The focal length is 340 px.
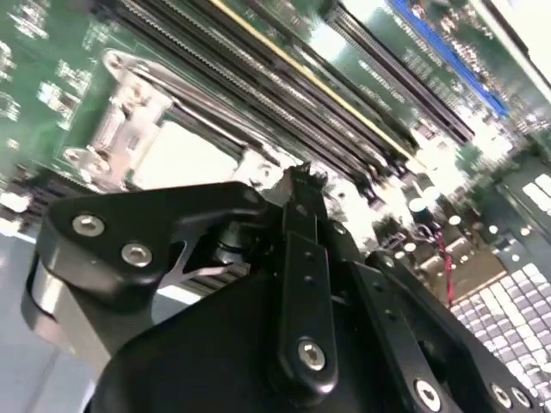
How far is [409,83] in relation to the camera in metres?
0.143

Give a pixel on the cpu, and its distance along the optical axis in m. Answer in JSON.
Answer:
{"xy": [185, 159], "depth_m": 0.163}

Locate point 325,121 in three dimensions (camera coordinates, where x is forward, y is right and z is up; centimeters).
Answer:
(15.9, 2.4, 3.8)

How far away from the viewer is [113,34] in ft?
0.443

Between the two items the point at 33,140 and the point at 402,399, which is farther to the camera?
the point at 33,140

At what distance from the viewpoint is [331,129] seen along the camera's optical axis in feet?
0.531

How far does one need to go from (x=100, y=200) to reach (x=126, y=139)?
0.084 metres

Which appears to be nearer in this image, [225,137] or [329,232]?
[329,232]

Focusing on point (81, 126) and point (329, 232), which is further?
point (81, 126)

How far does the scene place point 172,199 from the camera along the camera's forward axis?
95 millimetres

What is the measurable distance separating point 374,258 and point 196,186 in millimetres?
66

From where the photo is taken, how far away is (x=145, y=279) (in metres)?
0.070

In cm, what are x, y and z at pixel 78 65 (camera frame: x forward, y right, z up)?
(14.2, -8.2, 5.8)

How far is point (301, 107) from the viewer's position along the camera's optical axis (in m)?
0.155

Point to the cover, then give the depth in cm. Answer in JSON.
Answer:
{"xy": [120, 120], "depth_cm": 15.1}

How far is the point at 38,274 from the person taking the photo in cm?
7.4

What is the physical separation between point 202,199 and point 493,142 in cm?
15.2

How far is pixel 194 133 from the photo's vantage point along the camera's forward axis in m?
0.156

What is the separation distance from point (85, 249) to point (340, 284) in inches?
2.72
